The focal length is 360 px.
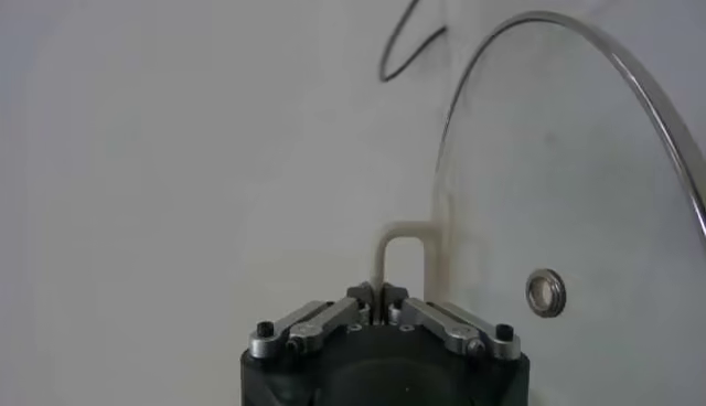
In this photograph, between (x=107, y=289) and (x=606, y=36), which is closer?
(x=606, y=36)

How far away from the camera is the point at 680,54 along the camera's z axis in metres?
0.194

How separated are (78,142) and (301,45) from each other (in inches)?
14.71

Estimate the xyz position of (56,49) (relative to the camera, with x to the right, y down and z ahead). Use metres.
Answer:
(-0.455, -0.237, 0.548)

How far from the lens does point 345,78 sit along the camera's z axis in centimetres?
57.1

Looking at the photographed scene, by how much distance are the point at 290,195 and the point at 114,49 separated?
13.80 inches

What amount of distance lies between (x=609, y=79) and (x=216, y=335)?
586 mm

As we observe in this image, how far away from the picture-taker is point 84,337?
21.99 inches

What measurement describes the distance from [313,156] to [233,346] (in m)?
0.327

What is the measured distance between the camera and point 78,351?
55.9cm

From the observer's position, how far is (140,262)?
56.0 cm

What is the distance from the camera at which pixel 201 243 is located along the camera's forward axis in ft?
1.851

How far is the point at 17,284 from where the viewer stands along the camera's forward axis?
21.92 inches

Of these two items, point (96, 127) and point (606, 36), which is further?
point (96, 127)

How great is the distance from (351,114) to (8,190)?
1.777 feet

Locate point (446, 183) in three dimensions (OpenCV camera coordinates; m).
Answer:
(0.144, -0.033, 0.574)

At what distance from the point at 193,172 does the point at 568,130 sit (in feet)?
1.645

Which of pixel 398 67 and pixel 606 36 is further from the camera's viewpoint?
pixel 398 67

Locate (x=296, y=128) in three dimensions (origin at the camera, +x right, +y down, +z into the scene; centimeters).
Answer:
(-9.2, -12.0, 57.1)

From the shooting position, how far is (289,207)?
0.573 meters

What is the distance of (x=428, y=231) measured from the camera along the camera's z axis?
578mm
